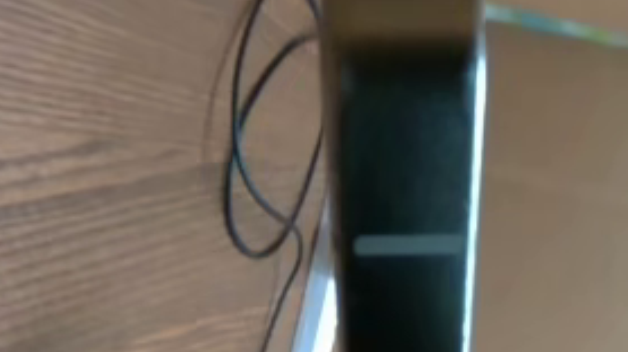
Of point (364,165) and point (543,274), the more distant from the viewpoint is point (543,274).
Of point (71,292) and point (416,179), the more distant from the viewpoint is point (71,292).
Of point (276,3) and point (75,53), the more distant from the viewpoint is point (276,3).
The z-distance from the camera to point (75,107) is 361 mm.
